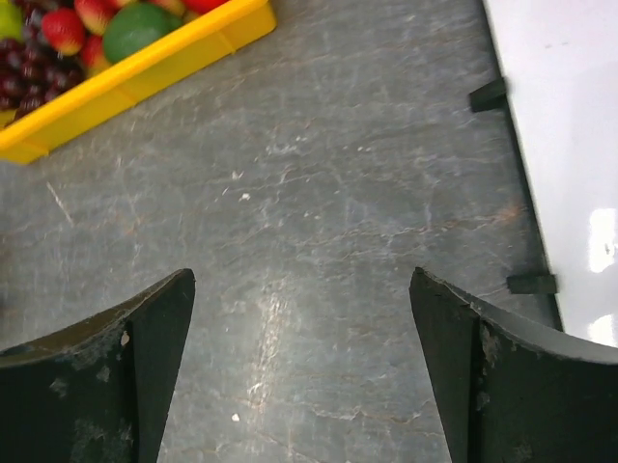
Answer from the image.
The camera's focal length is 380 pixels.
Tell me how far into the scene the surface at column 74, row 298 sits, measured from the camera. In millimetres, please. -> 403 mm
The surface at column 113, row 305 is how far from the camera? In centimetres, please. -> 38.8 cm
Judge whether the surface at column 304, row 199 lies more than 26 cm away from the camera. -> yes
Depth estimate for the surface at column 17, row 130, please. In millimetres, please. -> 375 mm
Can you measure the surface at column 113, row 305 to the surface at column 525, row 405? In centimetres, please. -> 40.2 cm
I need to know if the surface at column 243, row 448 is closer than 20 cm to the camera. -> no
